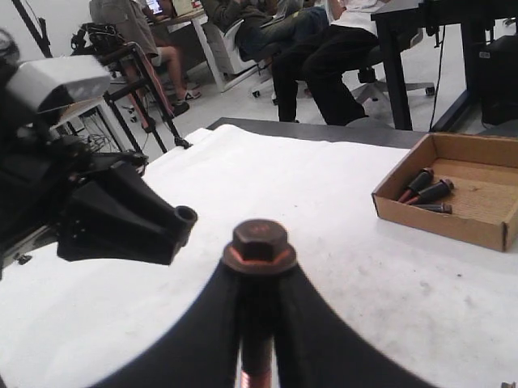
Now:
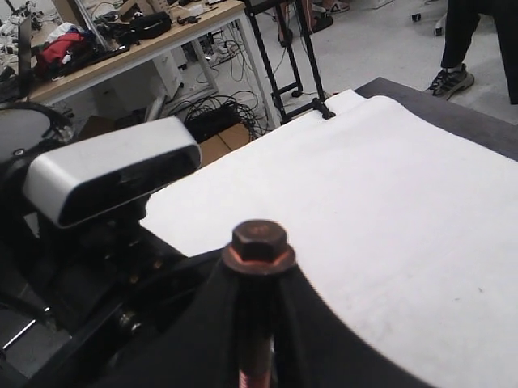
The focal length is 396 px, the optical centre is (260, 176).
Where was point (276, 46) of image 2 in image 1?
[141, 131]
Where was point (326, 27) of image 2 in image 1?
[184, 112]
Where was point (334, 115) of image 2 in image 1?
[192, 144]
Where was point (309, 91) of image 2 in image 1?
hidden
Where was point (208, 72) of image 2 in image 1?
hidden
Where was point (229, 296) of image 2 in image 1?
on the gripper
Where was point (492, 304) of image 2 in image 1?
[303, 210]
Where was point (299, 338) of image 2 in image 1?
on the gripper
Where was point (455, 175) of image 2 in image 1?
[276, 157]
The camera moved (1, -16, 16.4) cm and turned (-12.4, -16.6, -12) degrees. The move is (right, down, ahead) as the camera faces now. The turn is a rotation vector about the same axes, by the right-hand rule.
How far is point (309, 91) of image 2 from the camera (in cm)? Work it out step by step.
In image 1: hidden, so can't triangulate
Depth by eye ≈ 247.3 cm
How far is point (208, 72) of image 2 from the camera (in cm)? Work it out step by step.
In image 1: hidden, so can't triangulate
Depth by eye ≈ 298.4 cm
